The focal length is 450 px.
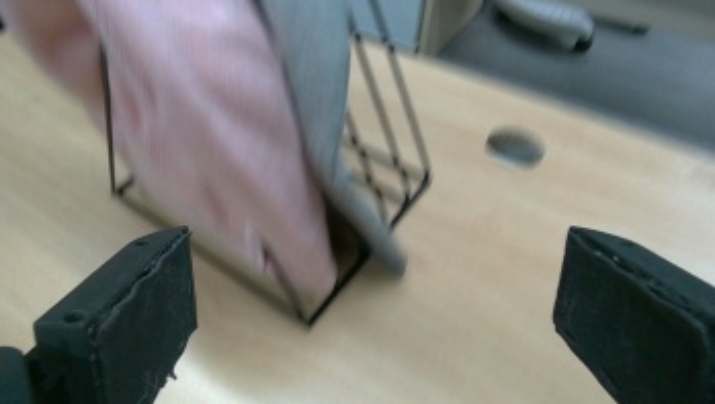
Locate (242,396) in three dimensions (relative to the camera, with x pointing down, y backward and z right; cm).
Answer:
(10.4, -23.2, -6.2)

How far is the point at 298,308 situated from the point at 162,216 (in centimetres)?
12.9

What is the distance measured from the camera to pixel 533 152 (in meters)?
0.391

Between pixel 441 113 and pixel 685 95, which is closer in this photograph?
pixel 441 113

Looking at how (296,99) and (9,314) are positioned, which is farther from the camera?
(9,314)

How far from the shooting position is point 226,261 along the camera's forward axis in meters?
0.296

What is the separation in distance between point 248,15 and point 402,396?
7.94 inches

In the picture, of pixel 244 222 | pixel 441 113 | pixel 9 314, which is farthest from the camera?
pixel 441 113

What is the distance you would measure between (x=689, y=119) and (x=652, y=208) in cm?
136.9

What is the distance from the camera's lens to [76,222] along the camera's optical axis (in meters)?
0.312

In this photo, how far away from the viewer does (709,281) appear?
0.308 meters

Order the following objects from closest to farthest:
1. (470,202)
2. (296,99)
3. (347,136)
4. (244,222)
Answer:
(296,99)
(244,222)
(470,202)
(347,136)

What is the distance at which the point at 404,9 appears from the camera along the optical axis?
1.454m

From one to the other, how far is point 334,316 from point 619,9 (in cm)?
125.8

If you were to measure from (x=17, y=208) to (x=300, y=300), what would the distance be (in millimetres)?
228

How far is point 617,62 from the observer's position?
1.650m

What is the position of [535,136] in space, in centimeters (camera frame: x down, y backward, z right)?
(-5.8, -40.7, 15.9)

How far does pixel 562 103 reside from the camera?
1.463 meters

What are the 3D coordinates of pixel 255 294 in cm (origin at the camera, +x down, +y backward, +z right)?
(5.9, -28.0, -6.6)

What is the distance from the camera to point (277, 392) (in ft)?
0.771

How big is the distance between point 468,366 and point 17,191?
1.144ft

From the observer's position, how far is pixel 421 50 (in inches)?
59.85

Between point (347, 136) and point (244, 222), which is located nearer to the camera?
point (244, 222)
